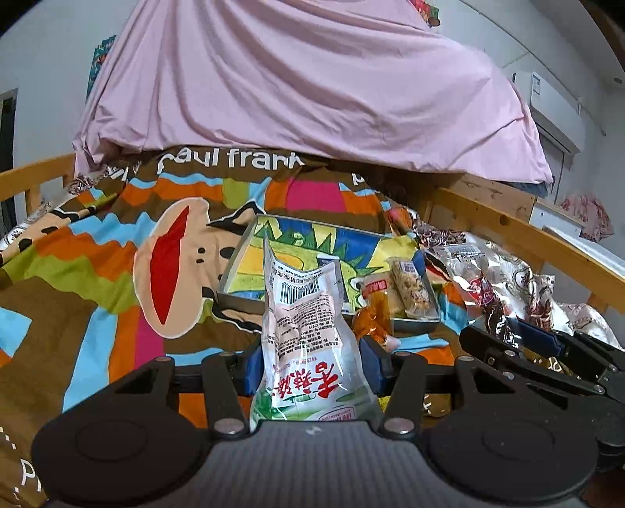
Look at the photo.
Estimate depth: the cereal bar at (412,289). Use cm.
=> Approximately 44.4 cm
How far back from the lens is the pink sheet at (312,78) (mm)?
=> Approximately 681 mm
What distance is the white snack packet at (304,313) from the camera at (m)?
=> Approximately 0.145 m
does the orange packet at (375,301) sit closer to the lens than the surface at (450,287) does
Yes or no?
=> Yes
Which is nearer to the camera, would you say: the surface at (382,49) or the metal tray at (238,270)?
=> The metal tray at (238,270)
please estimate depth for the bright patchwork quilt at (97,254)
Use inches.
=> Approximately 14.2 in
